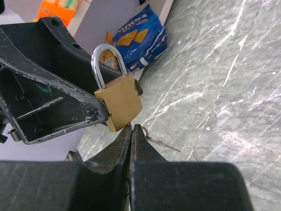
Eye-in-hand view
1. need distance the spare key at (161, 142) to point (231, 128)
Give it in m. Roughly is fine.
0.14 meters
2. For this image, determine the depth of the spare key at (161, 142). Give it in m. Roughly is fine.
0.37 meters
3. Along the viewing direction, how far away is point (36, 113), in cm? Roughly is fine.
15 centimeters
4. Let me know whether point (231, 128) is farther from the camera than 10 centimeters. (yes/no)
Yes
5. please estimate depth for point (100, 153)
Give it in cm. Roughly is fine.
9 centimeters
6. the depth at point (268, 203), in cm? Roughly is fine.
21 centimeters
